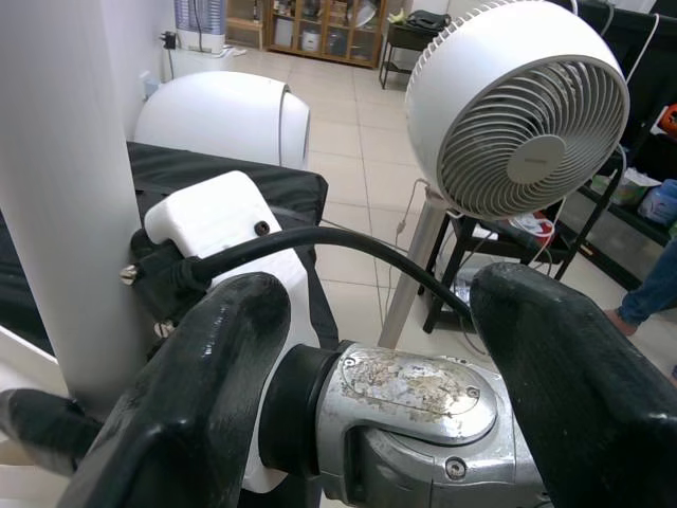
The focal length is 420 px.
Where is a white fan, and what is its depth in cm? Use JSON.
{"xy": [517, 107], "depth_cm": 45.8}
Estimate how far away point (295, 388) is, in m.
0.147
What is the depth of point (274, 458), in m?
0.149
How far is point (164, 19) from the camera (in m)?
1.090
